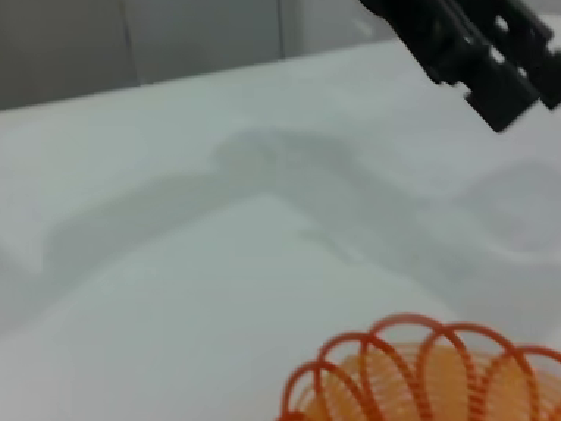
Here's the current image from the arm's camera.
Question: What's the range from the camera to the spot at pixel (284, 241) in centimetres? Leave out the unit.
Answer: 54.8

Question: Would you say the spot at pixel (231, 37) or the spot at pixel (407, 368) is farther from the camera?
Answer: spot at pixel (231, 37)

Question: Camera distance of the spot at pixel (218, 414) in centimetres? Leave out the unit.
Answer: 42.5

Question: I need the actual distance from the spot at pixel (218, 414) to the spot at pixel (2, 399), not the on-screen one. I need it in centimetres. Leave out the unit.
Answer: 11.0

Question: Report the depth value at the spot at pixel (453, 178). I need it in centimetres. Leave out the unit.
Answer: 60.7

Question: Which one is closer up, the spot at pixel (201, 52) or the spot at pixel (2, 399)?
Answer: spot at pixel (2, 399)

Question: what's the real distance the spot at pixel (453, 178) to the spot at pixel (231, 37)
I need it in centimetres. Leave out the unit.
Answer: 137.3

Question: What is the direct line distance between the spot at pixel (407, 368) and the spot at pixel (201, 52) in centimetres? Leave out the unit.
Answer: 161.6

